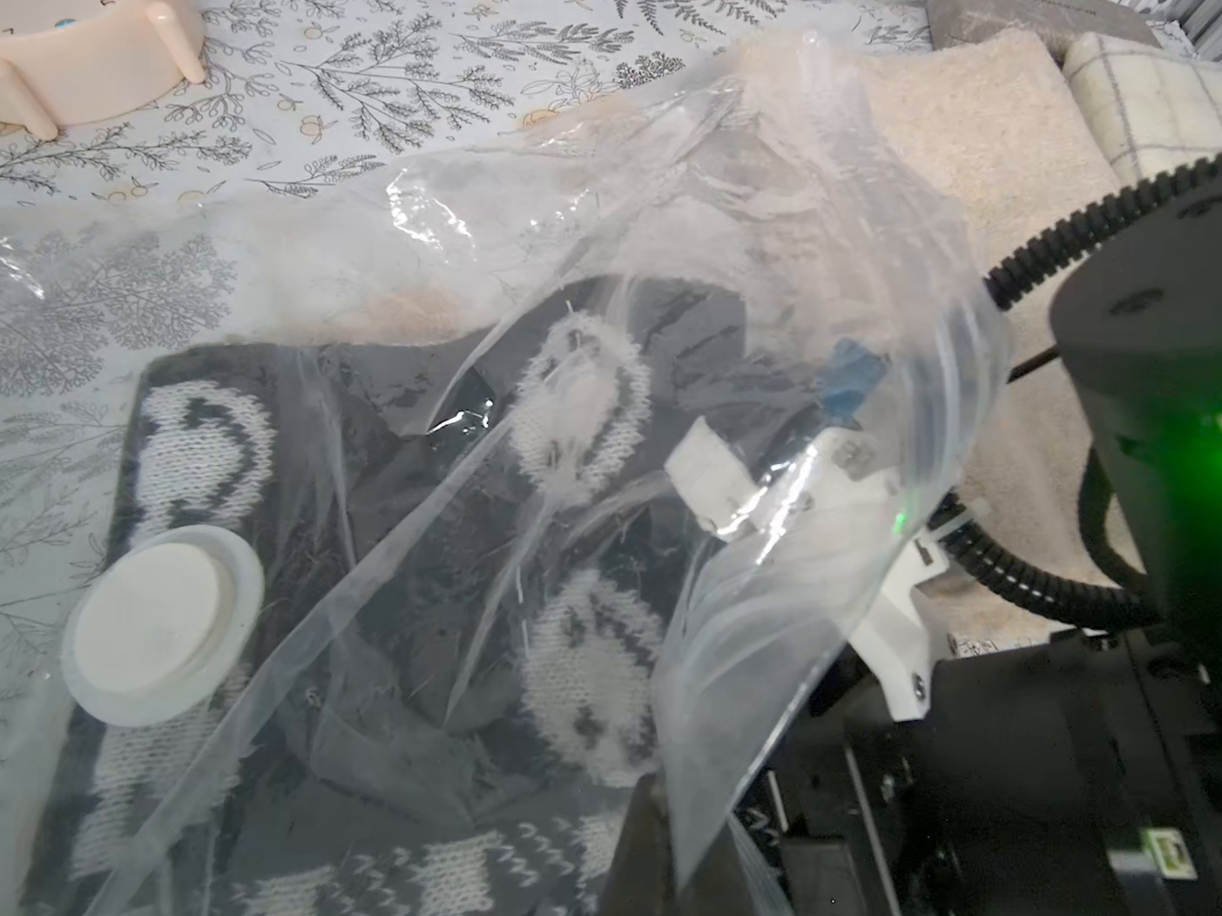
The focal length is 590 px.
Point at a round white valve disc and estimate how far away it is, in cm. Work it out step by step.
Pixel: (158, 623)
Opposite edges: (97, 577), (230, 672)
Apparent size = sqrt((230 - 97)^2 + (672 - 577)^2) = 163 px
Actual size: about 5.2 cm
Distance = focal length * actual size / apparent size = 590 * 5.2 / 163 = 18.8 cm
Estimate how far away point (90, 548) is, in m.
0.216
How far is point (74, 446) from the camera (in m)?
0.228
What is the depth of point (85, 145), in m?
0.278
